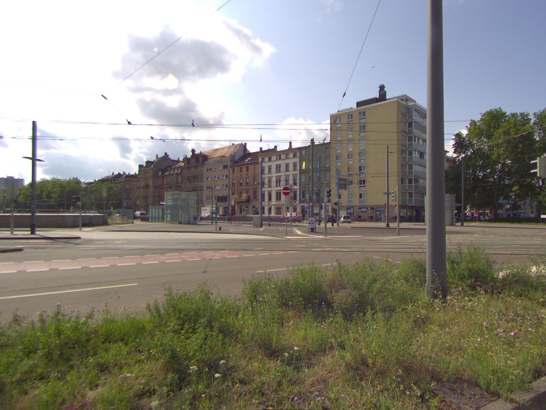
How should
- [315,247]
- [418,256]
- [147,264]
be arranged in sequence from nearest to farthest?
[418,256]
[147,264]
[315,247]

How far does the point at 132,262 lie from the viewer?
1019cm

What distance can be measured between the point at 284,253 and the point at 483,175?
6730 centimetres

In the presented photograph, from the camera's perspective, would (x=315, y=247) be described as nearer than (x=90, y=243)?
Yes

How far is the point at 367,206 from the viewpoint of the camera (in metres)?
67.4

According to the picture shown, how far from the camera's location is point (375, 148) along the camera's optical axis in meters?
66.2

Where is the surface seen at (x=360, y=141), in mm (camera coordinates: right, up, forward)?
(18148, 12547, 68808)

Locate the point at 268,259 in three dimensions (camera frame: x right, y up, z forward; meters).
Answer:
(-0.13, -1.69, 10.78)

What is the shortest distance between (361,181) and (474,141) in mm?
21426

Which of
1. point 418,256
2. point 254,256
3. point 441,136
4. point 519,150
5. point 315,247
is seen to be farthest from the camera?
point 519,150

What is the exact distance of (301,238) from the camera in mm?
18824

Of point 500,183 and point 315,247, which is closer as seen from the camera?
point 315,247

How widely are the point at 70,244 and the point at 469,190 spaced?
2479 inches

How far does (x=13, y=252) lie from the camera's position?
40.1ft

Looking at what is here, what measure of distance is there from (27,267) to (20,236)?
1406 cm

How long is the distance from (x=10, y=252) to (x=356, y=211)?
2471 inches

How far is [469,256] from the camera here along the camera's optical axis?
640 cm

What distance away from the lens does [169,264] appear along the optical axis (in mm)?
9872

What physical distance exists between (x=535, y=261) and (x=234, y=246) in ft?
35.3

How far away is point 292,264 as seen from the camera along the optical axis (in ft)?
32.2

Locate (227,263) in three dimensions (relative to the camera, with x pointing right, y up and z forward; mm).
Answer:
(-1313, -1659, 9879)

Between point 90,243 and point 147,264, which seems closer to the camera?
point 147,264

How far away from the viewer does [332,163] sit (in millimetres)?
73548
